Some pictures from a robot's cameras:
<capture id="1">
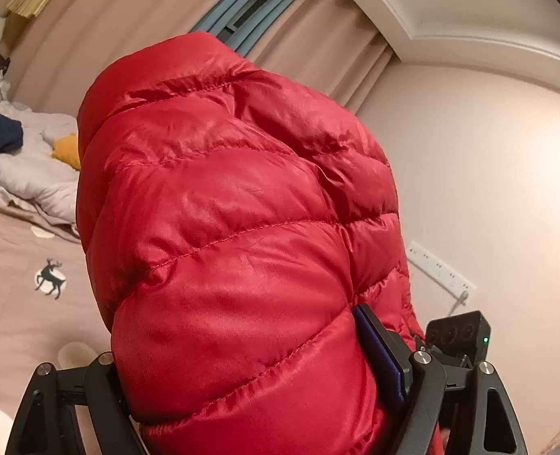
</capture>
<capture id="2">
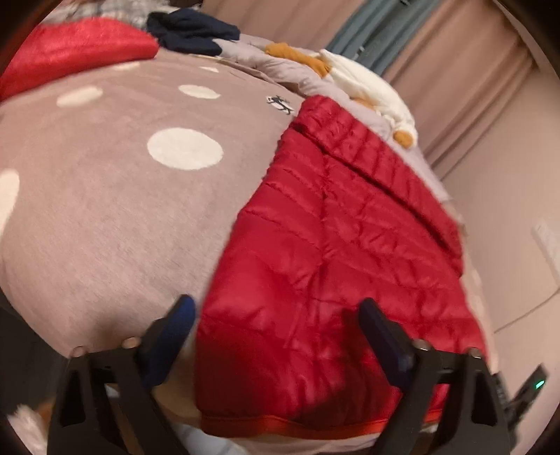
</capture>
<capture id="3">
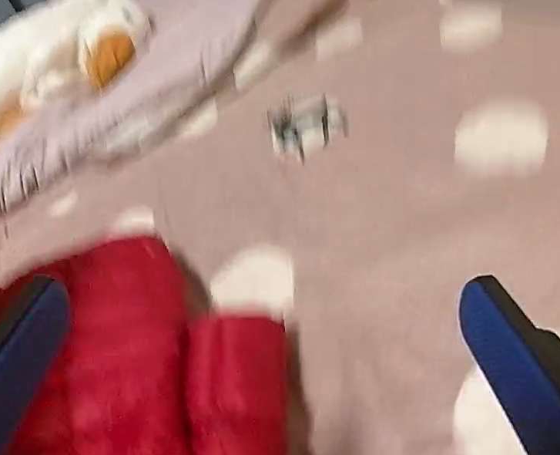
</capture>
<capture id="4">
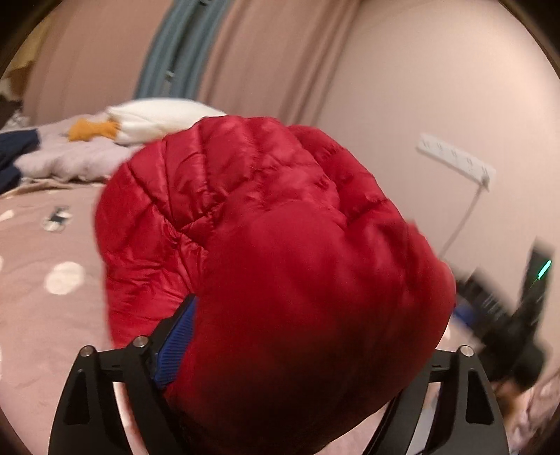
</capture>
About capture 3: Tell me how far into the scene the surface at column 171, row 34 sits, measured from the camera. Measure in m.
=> ~0.772 m
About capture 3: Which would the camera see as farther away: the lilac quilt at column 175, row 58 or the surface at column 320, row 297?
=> the lilac quilt at column 175, row 58
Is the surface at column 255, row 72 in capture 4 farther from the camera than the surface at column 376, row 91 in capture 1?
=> no
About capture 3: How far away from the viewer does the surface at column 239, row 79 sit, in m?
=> ~0.588 m
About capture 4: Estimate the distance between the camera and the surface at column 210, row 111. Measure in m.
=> ~0.740 m
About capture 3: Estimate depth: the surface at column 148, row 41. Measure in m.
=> ~0.808 m
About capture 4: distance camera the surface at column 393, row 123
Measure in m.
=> ~0.935 m
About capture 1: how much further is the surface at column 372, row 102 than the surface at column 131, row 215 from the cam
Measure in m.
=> ~1.435 m
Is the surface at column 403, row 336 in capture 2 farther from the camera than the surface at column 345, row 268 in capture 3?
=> no
